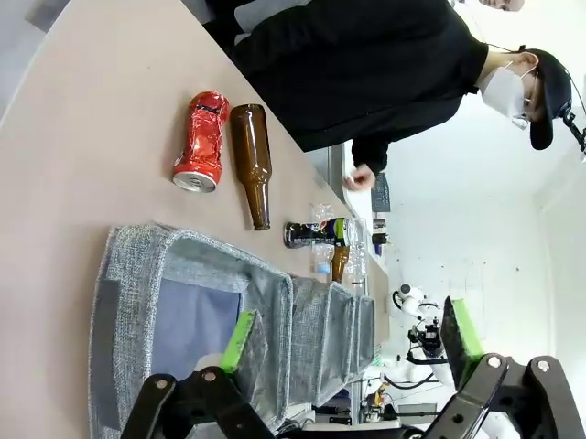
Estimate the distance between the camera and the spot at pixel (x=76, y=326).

23.1 centimetres.

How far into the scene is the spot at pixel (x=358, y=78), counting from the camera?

68.3 centimetres from the camera.

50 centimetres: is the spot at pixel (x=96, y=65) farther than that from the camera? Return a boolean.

false

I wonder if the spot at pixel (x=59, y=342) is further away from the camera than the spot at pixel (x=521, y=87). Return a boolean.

false

